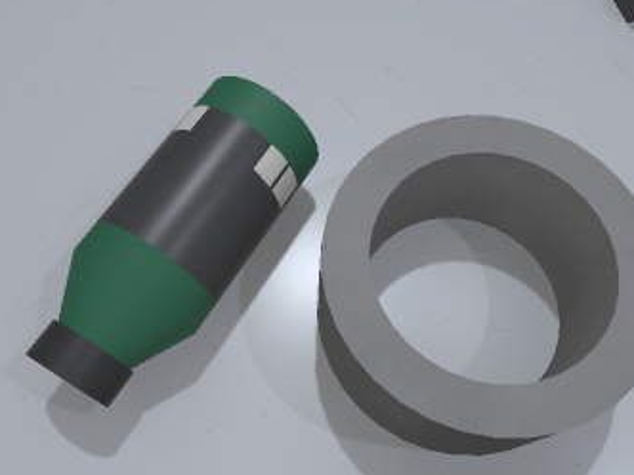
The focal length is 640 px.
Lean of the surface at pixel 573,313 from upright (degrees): 0 deg
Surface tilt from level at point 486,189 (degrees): 90 deg
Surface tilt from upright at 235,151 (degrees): 72 deg
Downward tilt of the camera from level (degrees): 65 deg
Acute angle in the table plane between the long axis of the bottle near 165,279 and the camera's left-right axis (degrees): 59 deg
